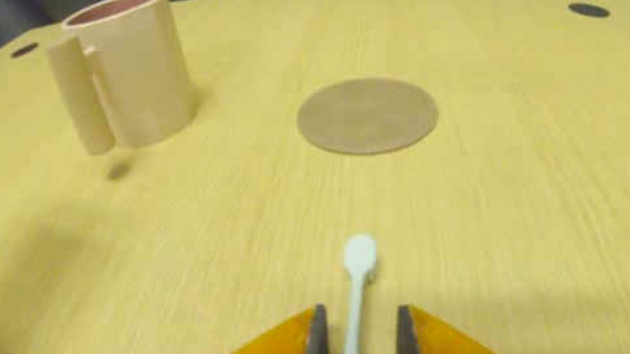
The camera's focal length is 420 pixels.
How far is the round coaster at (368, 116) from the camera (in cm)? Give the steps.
True size ≈ 9.6 cm
Edge pixels: (297, 116), (436, 116)
Size in the image = 436 − 297 = 139 px
Depth = focal length × true size / size in the image = 420 × 9.6 / 139 = 29.0 cm
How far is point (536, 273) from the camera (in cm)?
17.2
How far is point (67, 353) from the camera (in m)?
0.13
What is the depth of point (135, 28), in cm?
22.7
